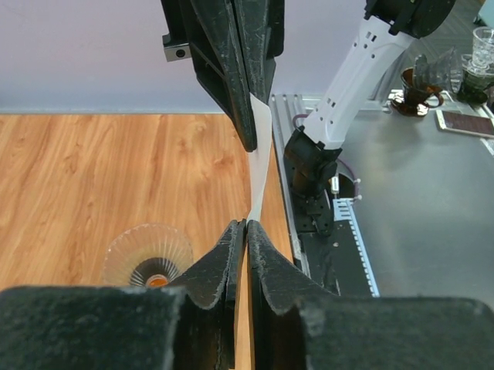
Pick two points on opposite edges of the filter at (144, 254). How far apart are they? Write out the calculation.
Real span ≈ 9.5 cm
Edges: (106, 253), (192, 257)
Span in pixels = √((192 - 106)² + (257 - 253)²) = 86 px
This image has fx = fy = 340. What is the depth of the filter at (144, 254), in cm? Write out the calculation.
Depth = focal length · real span / span in pixels = 340 · 9.5 / 86 = 37.6 cm
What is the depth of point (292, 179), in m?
0.655
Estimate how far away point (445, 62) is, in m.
0.761
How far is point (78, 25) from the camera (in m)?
0.697
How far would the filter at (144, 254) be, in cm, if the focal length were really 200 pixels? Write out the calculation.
Depth = focal length · real span / span in pixels = 200 · 9.5 / 86 = 22.1 cm
